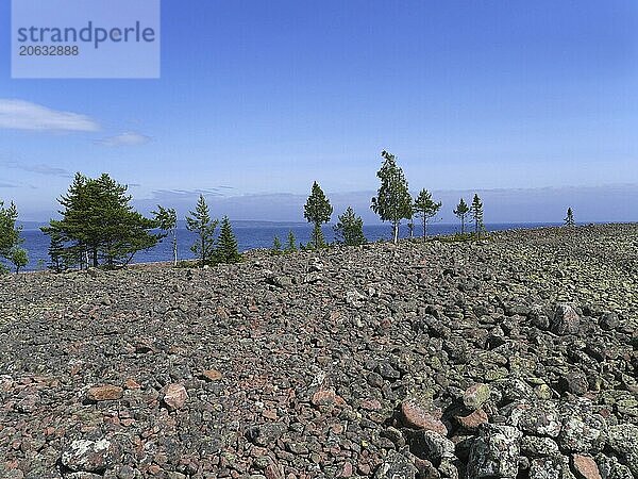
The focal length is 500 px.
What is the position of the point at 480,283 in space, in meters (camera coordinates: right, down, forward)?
(4.02, 1.10, 12.53)

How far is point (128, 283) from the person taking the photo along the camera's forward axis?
15.1 meters

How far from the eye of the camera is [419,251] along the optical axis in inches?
716

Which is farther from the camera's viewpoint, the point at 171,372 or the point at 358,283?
the point at 358,283

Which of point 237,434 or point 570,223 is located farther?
point 570,223

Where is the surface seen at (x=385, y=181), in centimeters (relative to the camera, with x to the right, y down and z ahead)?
(594, -518, 4488)

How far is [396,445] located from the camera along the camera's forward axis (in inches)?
230

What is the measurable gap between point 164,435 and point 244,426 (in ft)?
3.00

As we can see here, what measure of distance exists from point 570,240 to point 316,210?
26.9 meters

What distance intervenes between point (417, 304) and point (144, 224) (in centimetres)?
3021

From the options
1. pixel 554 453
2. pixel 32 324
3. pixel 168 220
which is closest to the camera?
pixel 554 453

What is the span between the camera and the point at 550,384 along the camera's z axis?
716 cm

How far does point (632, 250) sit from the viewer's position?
2061 centimetres

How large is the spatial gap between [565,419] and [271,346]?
178 inches

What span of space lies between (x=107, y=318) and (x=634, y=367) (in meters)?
9.81

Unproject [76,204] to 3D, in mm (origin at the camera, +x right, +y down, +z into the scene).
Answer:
(-16697, -2375, 34531)

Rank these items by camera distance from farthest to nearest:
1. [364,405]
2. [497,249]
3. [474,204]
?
[474,204], [497,249], [364,405]

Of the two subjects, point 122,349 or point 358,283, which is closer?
point 122,349

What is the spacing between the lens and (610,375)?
743cm

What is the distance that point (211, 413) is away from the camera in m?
6.23

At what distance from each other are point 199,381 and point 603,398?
549cm

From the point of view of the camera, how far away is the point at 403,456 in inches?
220

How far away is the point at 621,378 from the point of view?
7324mm
